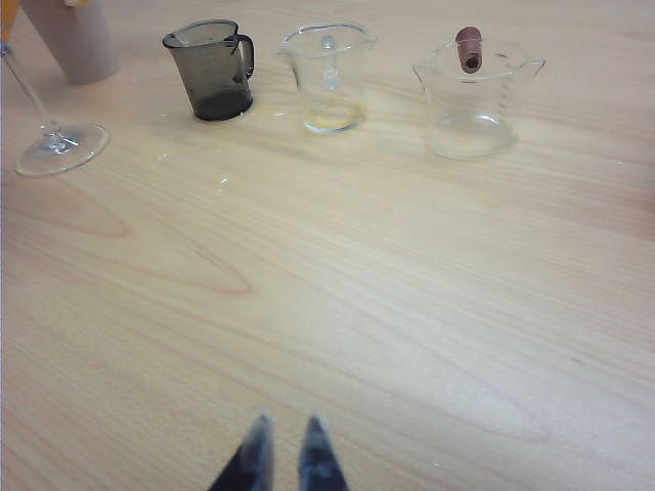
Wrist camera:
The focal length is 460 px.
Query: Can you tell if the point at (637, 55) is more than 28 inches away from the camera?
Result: no
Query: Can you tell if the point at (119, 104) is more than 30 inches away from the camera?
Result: no
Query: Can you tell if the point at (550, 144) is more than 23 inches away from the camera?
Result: no
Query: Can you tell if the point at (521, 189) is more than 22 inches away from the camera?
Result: no
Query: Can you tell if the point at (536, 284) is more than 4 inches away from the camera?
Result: yes
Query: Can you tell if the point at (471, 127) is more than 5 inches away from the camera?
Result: yes
